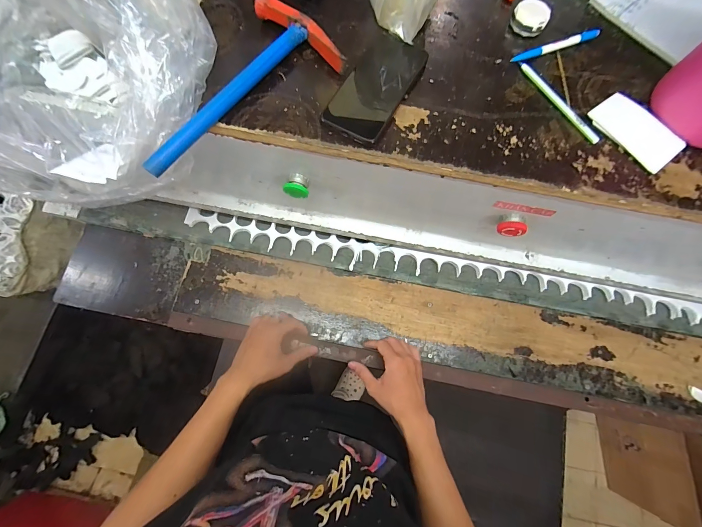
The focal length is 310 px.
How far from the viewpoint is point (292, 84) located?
0.398 metres

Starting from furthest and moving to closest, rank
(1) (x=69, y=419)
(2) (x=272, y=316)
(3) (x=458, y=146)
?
1. (1) (x=69, y=419)
2. (2) (x=272, y=316)
3. (3) (x=458, y=146)

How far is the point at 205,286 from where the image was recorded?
60.5 centimetres

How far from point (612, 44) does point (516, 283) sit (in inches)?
15.32

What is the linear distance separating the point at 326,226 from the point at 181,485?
428 millimetres

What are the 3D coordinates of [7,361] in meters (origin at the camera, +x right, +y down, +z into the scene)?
(-1.604, 0.459, 1.435)

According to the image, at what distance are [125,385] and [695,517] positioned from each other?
89.30 inches

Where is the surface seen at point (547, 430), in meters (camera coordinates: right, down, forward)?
(0.917, 0.777, 1.435)

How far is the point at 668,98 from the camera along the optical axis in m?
0.377

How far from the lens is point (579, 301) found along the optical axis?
1.958 feet

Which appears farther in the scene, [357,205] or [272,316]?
[357,205]

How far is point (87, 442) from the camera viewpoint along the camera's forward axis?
1441 mm

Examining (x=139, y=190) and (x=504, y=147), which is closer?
(x=504, y=147)

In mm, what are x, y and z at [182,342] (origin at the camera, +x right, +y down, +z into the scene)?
(-816, 386, 1494)

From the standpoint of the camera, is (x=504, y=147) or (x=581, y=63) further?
(x=581, y=63)

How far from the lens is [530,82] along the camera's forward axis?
15.96 inches

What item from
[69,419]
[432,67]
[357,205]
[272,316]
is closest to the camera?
[432,67]

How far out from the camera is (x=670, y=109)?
37.5 centimetres

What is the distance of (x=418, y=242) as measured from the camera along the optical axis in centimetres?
57.3

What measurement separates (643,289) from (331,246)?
0.594 m

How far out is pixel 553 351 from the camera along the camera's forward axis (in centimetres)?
58.6

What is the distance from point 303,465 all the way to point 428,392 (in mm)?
1424

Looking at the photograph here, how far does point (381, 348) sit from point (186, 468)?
0.311 m
